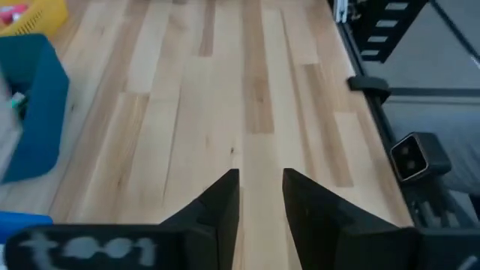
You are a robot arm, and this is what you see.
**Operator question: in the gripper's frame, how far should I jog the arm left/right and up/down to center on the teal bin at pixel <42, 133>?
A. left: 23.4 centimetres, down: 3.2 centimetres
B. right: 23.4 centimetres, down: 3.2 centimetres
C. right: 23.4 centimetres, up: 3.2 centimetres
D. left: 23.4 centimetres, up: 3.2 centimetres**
A.

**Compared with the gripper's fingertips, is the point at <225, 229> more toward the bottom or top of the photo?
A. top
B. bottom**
B.

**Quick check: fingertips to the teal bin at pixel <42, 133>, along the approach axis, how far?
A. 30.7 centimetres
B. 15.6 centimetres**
B.

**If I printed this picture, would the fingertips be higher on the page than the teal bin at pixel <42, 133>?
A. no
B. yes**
A.

